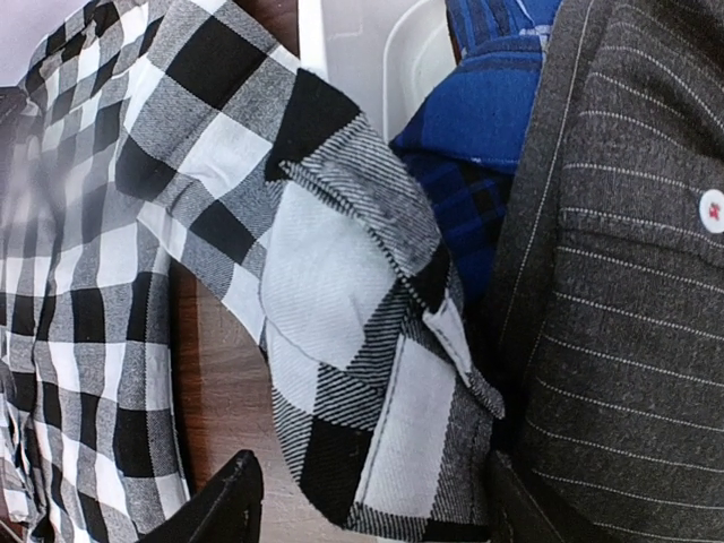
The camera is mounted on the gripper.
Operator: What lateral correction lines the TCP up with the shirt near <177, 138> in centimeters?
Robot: The TCP must translate sideways to align with the shirt near <177, 138>, by 10.4 centimeters to the left.
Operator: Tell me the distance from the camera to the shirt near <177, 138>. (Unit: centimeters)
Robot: The shirt near <177, 138> appears at a camera distance of 17.9 centimeters.
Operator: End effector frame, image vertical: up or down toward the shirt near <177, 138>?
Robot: In this camera frame, the fingers aim at the shirt near <177, 138> once they move up.
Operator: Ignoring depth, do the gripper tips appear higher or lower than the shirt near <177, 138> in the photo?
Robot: The gripper tips are lower in the photo.
